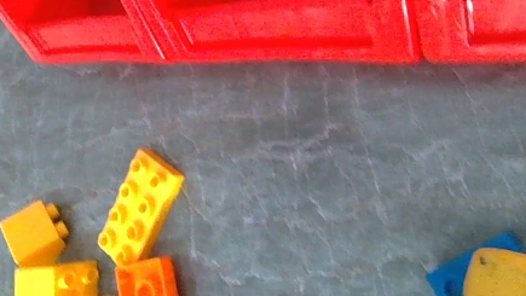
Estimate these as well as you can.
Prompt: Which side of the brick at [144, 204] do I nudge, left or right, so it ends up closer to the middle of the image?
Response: left

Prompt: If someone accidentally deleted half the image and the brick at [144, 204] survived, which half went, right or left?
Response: right

